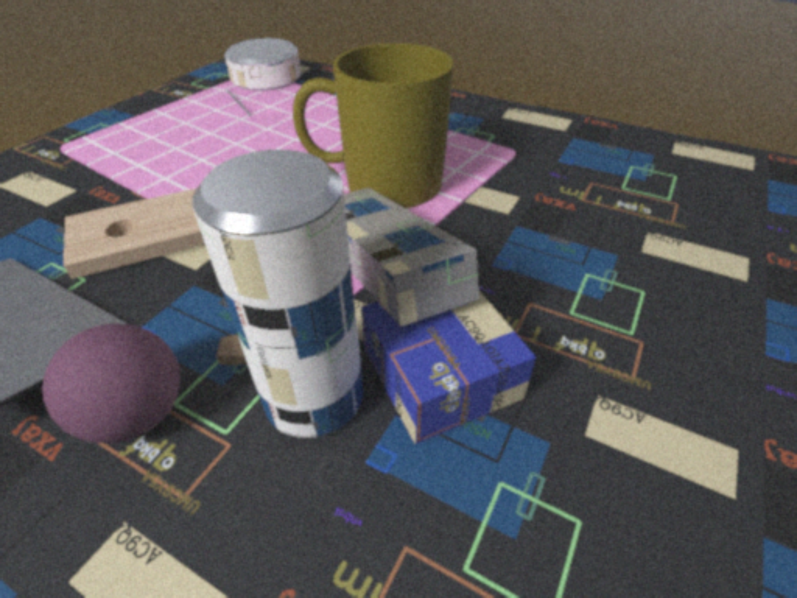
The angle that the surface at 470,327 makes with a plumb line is 90°.
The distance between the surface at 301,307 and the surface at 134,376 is 0.10 m.
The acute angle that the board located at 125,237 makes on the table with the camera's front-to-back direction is 65°.
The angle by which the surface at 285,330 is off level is 90°.
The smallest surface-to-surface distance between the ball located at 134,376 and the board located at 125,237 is 0.10 m.
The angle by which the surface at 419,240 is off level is 17°.
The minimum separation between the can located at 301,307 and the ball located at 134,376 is 0.04 m.
